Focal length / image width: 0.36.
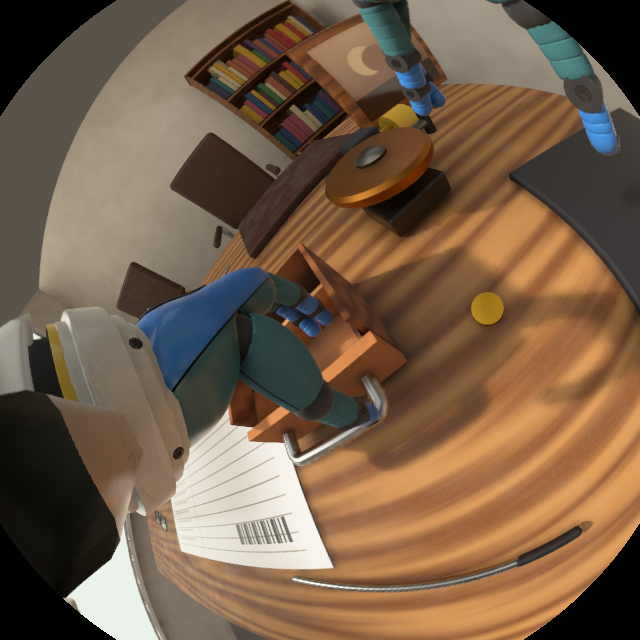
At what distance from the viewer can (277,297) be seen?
0.490ft

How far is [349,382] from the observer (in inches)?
8.08

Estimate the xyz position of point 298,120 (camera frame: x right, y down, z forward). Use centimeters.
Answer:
(-20.7, -191.9, 160.2)

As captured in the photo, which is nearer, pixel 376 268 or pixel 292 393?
pixel 292 393

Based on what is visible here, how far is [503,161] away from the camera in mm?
211

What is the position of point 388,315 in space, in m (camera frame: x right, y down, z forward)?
(0.085, -0.006, 0.275)

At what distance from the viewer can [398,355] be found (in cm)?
20.5

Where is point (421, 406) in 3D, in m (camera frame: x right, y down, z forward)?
(0.103, 0.088, 0.205)

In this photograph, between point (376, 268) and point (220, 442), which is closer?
point (376, 268)

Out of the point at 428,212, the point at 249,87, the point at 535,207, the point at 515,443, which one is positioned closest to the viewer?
the point at 515,443

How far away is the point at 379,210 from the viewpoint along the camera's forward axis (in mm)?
297

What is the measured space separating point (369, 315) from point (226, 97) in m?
2.390

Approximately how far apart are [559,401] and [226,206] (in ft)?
6.508

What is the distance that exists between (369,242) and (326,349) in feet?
0.603

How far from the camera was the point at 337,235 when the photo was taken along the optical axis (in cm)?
41.0

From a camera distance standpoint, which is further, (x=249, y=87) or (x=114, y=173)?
(x=114, y=173)

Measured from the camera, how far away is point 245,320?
0.086 metres

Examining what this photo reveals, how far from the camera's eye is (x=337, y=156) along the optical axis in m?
0.530

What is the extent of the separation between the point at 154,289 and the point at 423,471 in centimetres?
225.3

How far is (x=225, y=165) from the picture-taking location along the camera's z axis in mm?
1333

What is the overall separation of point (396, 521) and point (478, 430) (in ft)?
0.415

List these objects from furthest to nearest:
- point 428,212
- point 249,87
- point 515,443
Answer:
point 249,87
point 428,212
point 515,443

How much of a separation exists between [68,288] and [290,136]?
3.667 m
